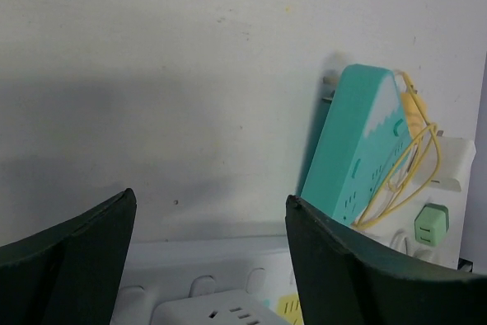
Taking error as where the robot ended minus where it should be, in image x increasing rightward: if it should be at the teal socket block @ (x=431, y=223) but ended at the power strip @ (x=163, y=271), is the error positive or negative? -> negative
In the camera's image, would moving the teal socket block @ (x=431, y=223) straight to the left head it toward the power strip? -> yes
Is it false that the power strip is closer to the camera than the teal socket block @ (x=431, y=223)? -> no
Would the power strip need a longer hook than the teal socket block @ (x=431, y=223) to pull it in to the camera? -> no
